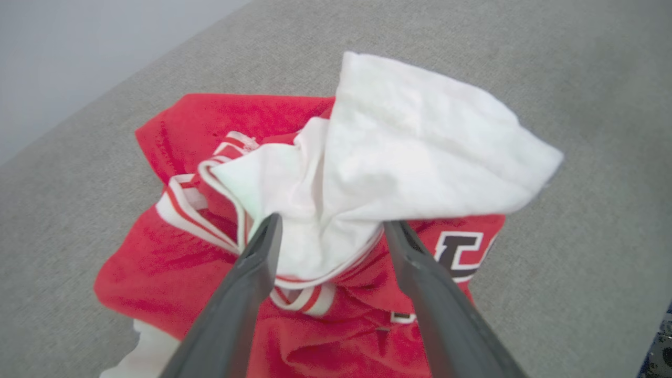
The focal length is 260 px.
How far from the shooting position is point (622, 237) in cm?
17.1

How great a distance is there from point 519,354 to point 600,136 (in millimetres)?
181

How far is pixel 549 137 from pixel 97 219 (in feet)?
1.093

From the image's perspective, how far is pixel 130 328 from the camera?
0.145m

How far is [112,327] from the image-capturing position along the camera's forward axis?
0.145m

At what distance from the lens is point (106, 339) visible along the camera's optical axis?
142 mm

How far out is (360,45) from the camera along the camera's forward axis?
8.93 inches

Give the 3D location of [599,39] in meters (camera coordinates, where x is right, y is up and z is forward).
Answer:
(0.263, 0.143, 0.240)

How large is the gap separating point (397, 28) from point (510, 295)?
0.231 metres

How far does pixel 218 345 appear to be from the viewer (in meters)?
0.056

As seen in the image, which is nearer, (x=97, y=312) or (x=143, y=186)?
(x=97, y=312)

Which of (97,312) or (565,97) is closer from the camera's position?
(97,312)

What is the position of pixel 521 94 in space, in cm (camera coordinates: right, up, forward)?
(15.3, 7.2, 20.7)

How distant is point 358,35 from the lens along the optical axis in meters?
0.233

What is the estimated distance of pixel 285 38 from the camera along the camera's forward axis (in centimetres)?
23.6

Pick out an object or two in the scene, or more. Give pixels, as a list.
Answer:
- garment (173,256)

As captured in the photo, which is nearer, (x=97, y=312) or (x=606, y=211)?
(x=97, y=312)

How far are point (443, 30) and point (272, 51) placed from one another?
0.157 m
